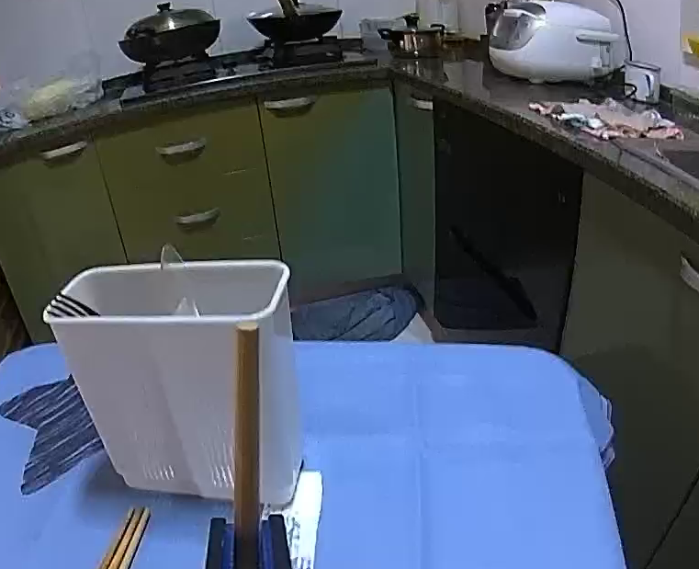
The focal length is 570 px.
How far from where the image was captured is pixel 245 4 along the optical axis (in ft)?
6.193

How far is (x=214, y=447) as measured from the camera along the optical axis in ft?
1.114

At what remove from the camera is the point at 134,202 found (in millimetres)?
1578

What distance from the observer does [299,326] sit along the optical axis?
1841mm

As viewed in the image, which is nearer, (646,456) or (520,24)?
(646,456)

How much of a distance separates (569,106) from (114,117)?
115.0 centimetres

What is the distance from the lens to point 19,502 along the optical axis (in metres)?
0.367

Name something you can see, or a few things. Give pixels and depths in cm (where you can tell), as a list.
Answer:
- pale chopstick (244, 440)
- blue-covered table (472, 486): 37.6 cm
- white utensil caddy (187, 394): 31.7 cm

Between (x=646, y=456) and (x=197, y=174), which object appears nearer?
(x=646, y=456)

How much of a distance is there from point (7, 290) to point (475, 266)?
142.7cm

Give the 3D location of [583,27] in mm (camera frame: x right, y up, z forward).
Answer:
(603, 660, 1229)

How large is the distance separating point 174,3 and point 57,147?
2.518ft

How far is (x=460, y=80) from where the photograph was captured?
1340 millimetres

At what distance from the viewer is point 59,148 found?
4.684ft

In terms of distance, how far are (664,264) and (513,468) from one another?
1.590 feet

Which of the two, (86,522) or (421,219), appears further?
(421,219)

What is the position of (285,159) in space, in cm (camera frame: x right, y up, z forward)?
(-17.8, 37.3, 165.1)

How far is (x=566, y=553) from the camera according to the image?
322mm
